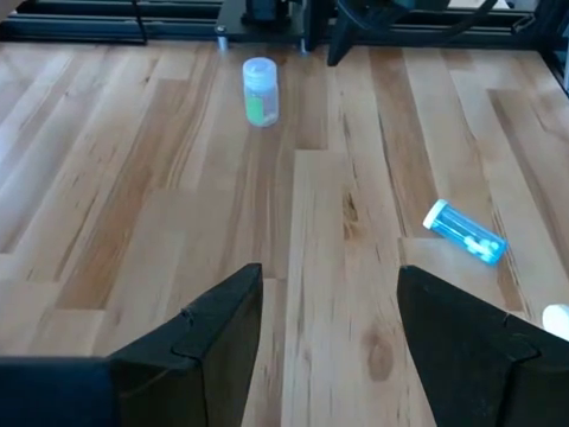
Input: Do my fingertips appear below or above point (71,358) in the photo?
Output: above
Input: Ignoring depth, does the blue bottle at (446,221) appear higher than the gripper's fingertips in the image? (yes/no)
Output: yes
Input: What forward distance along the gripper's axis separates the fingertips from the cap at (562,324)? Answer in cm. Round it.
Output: about 12 cm
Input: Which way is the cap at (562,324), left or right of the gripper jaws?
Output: right
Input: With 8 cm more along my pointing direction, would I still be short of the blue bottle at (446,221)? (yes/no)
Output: yes
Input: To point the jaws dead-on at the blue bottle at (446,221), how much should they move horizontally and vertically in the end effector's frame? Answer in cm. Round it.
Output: right by 10 cm; down by 5 cm
